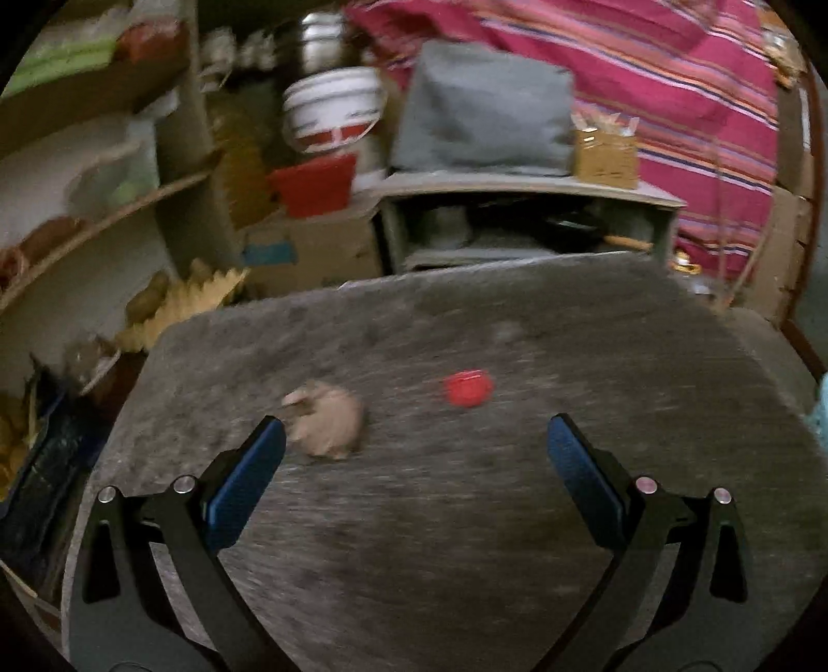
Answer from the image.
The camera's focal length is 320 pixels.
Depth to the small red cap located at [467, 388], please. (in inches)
9
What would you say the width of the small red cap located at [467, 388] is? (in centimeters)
3
